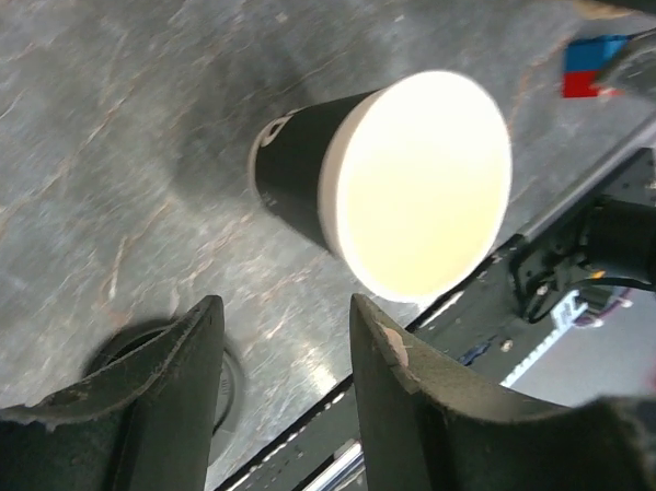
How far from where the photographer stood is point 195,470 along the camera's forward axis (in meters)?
0.101

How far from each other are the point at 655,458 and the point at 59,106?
0.235m

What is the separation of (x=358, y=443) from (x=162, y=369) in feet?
0.994

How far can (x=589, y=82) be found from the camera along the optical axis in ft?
1.224

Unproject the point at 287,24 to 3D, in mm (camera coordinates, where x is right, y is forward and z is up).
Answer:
(-22, 252, 118)

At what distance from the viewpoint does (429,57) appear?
309 mm

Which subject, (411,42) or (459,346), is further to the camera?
(459,346)

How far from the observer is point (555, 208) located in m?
0.418

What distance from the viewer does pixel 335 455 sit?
0.348 metres

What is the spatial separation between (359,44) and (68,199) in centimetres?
18.2

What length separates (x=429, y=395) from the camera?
2.95 inches

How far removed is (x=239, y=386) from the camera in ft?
0.944

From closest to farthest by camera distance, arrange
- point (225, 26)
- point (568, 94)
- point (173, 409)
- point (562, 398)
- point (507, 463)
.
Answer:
1. point (507, 463)
2. point (173, 409)
3. point (225, 26)
4. point (568, 94)
5. point (562, 398)

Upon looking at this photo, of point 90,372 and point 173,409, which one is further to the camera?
point 90,372

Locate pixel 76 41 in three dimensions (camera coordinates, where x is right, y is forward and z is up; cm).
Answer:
(-11.2, 20.1, 9.1)

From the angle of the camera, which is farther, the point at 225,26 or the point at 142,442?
the point at 225,26

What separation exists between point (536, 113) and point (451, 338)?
7.37 inches

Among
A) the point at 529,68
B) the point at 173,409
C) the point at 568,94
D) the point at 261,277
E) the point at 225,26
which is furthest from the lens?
the point at 568,94

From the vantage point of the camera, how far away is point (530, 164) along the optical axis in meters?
0.388

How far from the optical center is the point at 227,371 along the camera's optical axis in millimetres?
279

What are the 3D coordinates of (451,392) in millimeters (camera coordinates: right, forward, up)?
(20, 77, -24)

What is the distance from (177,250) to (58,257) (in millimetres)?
58

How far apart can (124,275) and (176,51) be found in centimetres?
11.4
